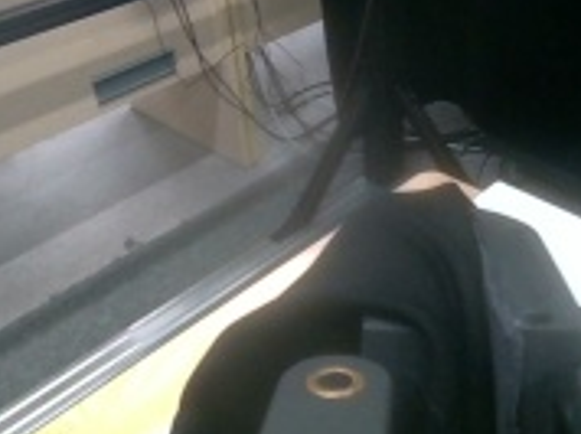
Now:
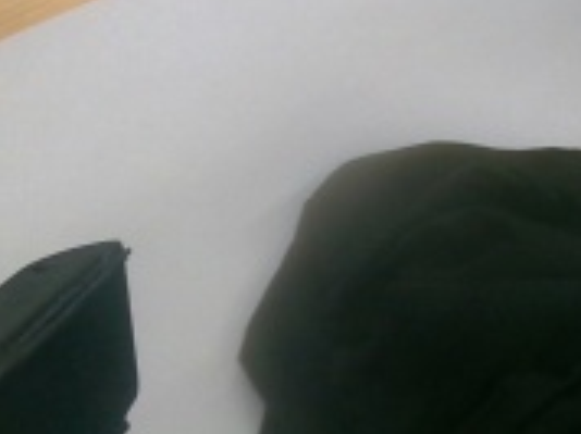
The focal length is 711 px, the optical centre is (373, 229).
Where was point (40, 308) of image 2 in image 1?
on the gripper
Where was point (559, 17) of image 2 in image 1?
hidden
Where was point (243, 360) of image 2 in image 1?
out of view
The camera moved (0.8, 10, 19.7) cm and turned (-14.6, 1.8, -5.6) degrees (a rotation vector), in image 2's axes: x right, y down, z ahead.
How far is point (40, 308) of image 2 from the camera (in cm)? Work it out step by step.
In image 1: it moves with the camera, so can't triangulate
Depth by eye ≈ 7.4 cm
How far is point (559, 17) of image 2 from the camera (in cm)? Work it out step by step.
In image 1: hidden, so can't triangulate
Depth by eye ≈ 43.0 cm
